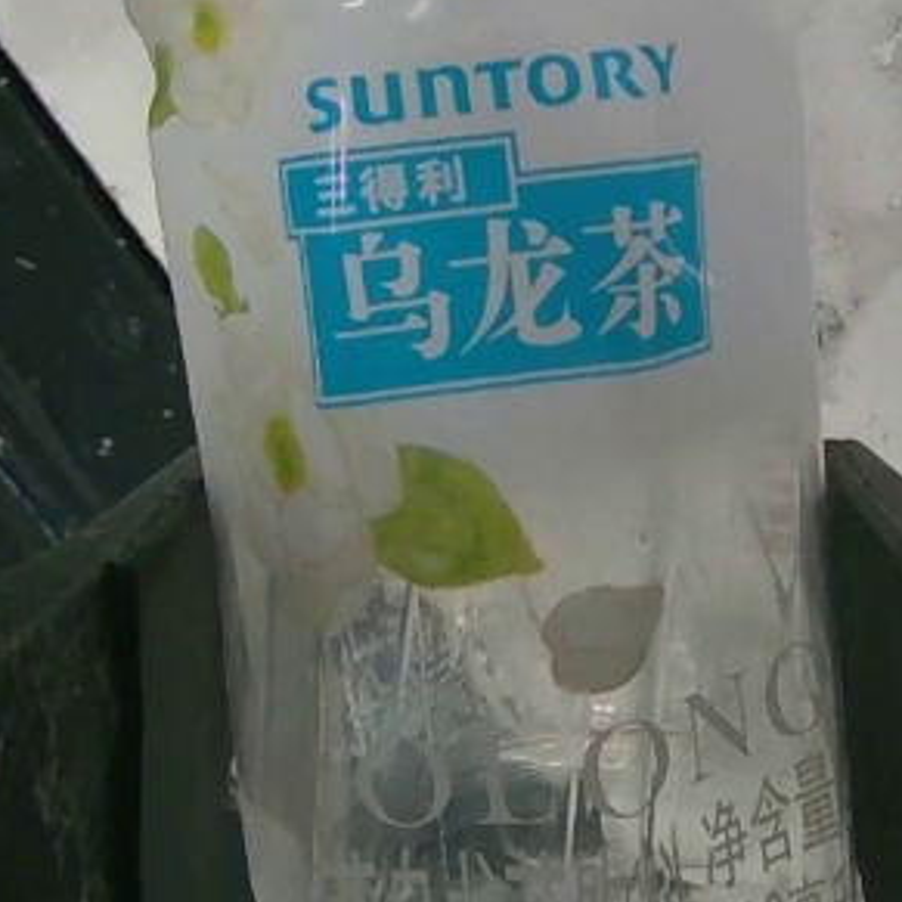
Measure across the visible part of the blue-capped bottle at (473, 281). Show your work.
Actual size ≈ 5.4 cm
Edge pixels: (184, 312), (806, 247)
Size in pixels = √((806 - 184)² + (312 - 247)²) = 625 px
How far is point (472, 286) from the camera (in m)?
0.104
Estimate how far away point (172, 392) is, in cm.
29.2
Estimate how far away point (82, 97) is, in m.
0.265
